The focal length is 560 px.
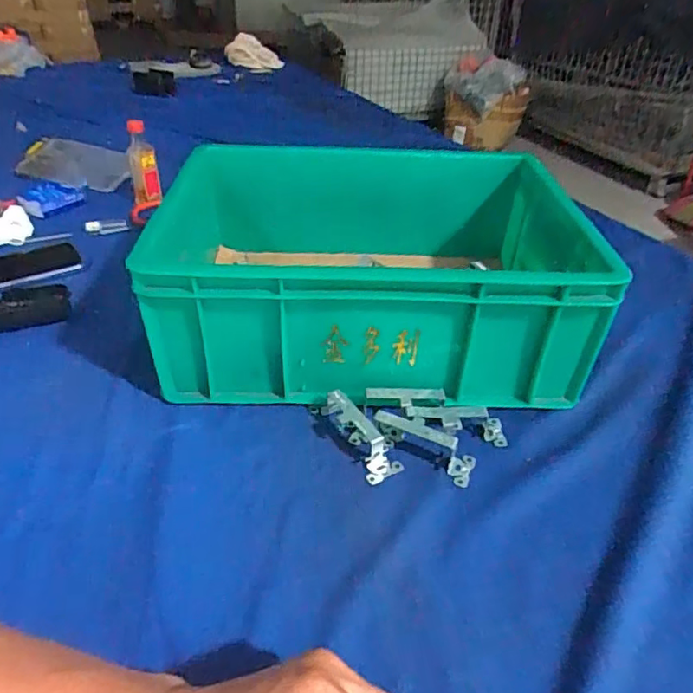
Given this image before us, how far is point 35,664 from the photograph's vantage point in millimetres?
280

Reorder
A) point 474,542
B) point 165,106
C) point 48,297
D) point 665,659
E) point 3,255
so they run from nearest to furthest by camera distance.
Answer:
1. point 665,659
2. point 474,542
3. point 48,297
4. point 3,255
5. point 165,106

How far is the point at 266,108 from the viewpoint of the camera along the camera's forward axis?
4.770ft

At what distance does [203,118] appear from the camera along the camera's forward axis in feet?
4.445

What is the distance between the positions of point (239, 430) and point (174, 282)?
0.465ft

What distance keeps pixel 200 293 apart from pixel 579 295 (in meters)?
0.301

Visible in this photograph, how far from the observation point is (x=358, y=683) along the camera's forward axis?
0.268 meters

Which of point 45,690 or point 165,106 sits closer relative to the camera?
point 45,690

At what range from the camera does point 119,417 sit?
0.495 metres

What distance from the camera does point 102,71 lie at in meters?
1.335

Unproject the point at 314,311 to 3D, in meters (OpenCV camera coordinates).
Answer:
(-0.026, -0.029, 0.457)

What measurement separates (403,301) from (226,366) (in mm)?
170

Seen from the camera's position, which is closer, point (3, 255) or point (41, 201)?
point (3, 255)

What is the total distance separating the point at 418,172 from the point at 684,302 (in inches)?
14.06

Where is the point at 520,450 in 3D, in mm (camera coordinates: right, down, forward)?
(151, 90, 484)

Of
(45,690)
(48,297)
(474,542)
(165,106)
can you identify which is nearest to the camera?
(45,690)

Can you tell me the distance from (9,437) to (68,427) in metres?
0.046

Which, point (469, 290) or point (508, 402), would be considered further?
point (508, 402)

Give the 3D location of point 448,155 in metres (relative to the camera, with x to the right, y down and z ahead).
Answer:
(0.120, -0.226, 0.658)

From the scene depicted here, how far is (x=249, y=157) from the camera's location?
63.8 centimetres

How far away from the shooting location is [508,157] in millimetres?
656

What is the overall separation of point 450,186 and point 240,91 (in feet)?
3.239

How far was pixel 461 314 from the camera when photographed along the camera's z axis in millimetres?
462
